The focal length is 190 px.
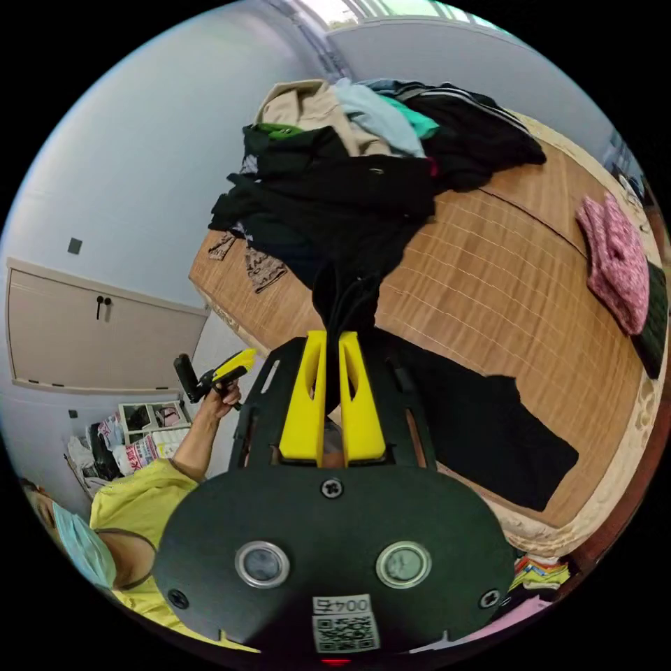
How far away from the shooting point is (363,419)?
0.236 ft

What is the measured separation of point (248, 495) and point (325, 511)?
22 millimetres

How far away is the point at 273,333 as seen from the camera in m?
0.529

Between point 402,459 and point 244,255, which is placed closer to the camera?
point 402,459

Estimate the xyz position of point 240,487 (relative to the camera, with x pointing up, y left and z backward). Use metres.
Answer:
(-0.043, 0.028, -0.043)

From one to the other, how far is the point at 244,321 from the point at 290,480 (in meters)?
0.587

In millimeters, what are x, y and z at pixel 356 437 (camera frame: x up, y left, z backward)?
(-36, -7, -66)

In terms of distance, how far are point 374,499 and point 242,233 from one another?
84.1 centimetres

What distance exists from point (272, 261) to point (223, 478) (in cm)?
65.3

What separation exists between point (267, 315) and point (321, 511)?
21.88 inches

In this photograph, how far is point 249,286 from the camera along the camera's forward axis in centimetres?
57.9

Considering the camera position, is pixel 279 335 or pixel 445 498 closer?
pixel 445 498

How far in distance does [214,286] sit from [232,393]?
0.414 m

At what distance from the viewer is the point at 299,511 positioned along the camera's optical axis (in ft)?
0.128

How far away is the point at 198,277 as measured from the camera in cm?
64.2

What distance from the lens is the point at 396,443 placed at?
0.064 m

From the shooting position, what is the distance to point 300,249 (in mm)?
540

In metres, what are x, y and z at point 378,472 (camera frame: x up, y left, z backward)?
(-0.038, -0.012, -0.048)

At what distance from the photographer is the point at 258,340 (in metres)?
0.535

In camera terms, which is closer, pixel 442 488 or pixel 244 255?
pixel 442 488

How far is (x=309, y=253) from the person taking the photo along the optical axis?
21.15 inches
